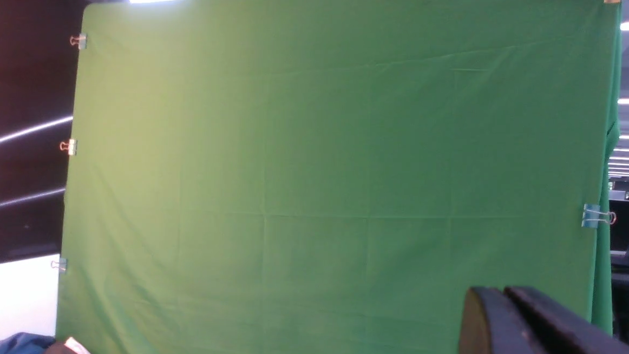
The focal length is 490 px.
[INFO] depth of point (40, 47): 1153 mm.
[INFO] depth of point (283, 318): 878 mm.
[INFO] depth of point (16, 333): 1022 mm.
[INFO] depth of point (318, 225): 856 mm.
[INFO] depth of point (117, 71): 1081 mm.
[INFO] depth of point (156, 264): 1008 mm.
